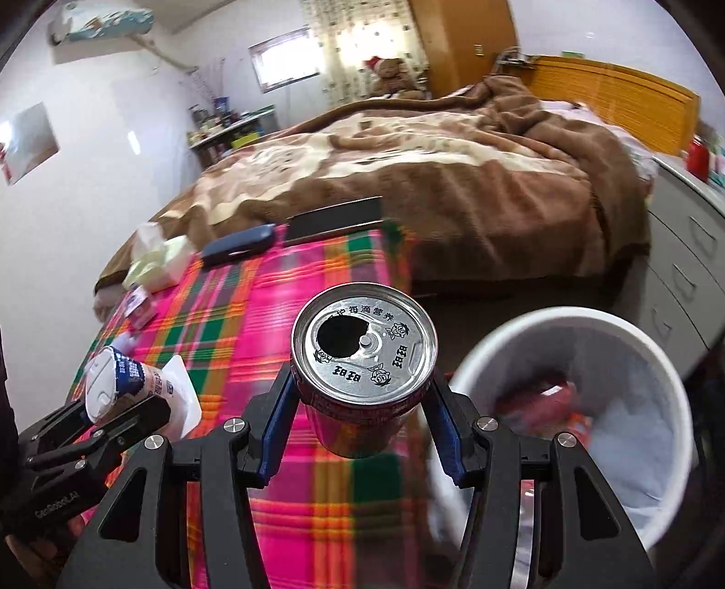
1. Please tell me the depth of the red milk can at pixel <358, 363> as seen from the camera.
~8.5 cm
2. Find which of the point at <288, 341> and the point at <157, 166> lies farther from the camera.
the point at <157, 166>
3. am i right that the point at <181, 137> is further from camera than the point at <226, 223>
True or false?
true
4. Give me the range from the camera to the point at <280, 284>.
~34.0 cm
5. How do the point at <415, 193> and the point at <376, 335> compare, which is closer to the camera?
the point at <376, 335>
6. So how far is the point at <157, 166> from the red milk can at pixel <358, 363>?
~228.0 cm
